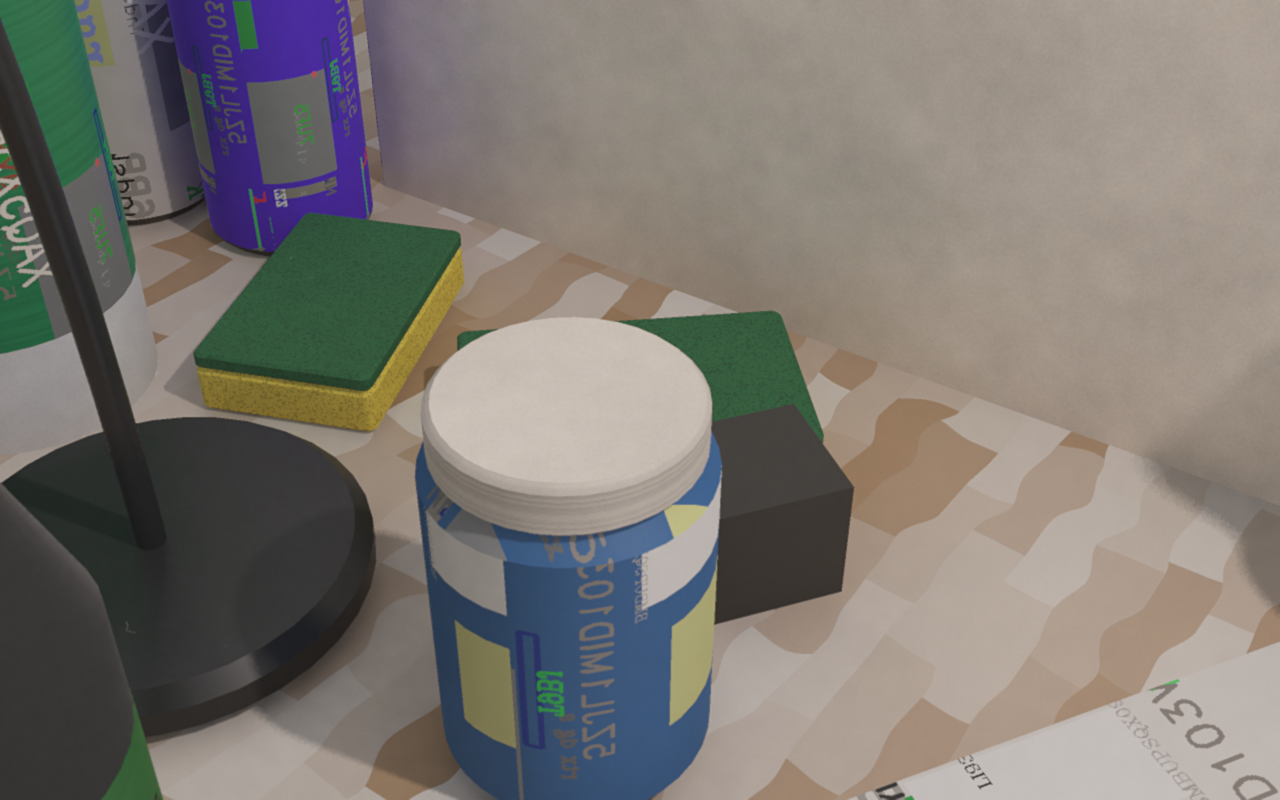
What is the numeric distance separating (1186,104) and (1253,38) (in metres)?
0.027

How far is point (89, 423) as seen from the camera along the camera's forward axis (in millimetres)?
504

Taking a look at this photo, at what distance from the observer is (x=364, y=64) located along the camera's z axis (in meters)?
0.740

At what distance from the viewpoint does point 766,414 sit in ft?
1.470

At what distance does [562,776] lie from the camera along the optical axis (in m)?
0.365

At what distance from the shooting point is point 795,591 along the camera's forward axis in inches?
17.29

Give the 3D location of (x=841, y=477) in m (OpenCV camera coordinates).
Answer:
(0.057, 0.022, 0.425)

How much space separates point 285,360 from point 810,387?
18.2cm

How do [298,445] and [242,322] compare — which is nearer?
[298,445]

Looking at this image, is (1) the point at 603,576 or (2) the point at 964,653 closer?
(1) the point at 603,576

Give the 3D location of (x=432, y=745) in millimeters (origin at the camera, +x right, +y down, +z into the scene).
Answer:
(-56, 93, 400)

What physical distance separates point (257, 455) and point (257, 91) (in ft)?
0.508

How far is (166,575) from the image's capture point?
42.5 cm

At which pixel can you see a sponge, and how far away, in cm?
[332,322], 51.7 cm

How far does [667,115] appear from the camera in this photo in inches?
21.09

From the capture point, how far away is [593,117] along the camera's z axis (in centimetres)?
55.6

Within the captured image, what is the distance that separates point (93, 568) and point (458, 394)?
0.154 meters
